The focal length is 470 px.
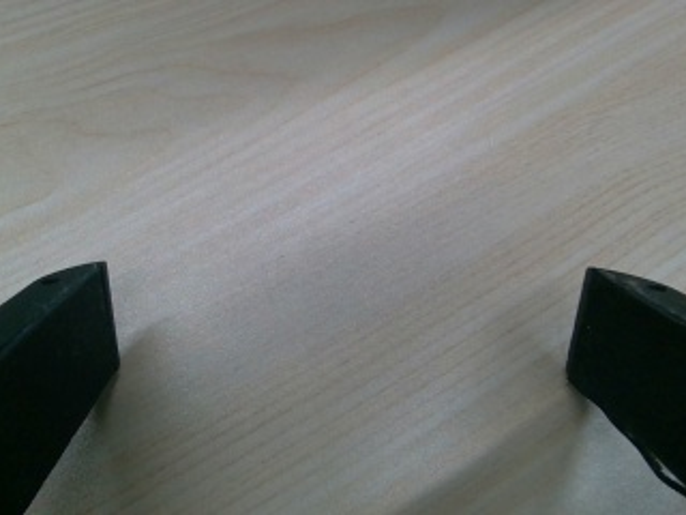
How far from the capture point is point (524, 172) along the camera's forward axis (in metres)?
0.126

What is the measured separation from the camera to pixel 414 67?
14.0cm

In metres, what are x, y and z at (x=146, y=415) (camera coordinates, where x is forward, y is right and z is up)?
(0.091, -0.040, -0.032)

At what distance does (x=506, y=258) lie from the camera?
115mm

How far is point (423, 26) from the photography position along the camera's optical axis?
14.9cm

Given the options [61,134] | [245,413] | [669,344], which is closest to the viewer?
[669,344]

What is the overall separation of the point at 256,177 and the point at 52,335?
6.6cm

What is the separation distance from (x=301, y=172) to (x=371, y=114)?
0.092 ft

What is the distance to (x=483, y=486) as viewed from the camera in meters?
0.092

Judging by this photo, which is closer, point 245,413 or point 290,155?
point 245,413

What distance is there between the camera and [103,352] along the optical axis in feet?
0.259

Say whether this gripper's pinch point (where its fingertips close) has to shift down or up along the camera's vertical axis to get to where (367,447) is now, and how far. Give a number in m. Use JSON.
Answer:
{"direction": "down", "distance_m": 0.030}

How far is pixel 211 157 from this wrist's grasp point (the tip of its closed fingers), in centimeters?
4.8

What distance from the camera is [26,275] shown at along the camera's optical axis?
0.102 m

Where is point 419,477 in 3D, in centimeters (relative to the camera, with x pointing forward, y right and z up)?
(9.2, 1.5, -4.3)

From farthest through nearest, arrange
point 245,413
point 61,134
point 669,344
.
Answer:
point 61,134 → point 245,413 → point 669,344

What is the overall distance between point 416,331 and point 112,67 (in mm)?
115

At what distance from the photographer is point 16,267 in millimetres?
102

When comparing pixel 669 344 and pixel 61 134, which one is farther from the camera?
pixel 61 134

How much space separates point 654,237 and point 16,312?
0.137m

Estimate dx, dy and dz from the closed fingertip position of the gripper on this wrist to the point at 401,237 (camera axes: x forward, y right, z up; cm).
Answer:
(0.1, 1.5, 1.2)

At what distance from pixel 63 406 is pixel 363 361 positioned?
58 millimetres

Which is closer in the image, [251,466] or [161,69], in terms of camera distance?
[251,466]

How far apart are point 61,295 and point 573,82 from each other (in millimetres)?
145

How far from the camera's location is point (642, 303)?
0.245 ft

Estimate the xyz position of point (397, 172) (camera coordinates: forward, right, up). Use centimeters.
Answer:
(12.3, 1.4, 2.2)

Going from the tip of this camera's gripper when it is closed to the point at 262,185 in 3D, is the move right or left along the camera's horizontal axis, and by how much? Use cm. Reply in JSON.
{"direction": "left", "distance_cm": 2.0}
